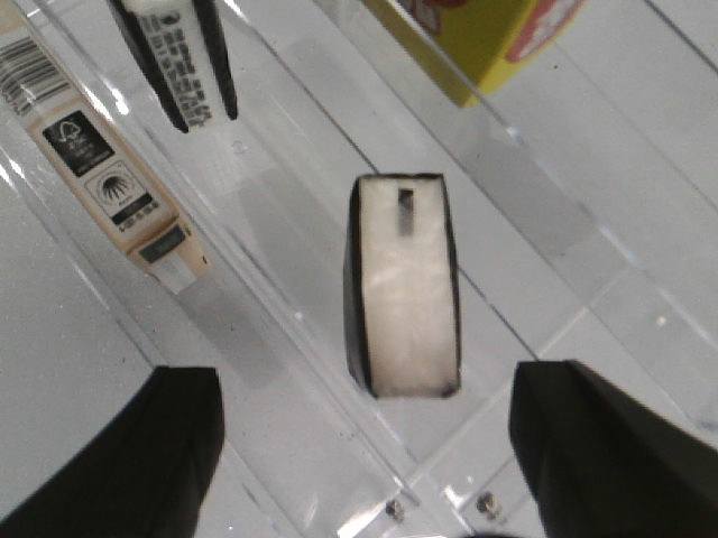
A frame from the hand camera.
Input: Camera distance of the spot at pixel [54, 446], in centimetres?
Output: 25 centimetres
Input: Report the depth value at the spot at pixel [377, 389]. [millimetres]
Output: 130 millimetres
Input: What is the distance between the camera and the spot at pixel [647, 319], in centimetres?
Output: 14 centimetres
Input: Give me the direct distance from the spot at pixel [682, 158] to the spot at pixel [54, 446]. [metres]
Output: 0.37 metres
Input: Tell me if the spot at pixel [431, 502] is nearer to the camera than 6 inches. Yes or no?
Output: no
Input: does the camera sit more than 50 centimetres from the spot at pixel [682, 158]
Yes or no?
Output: no
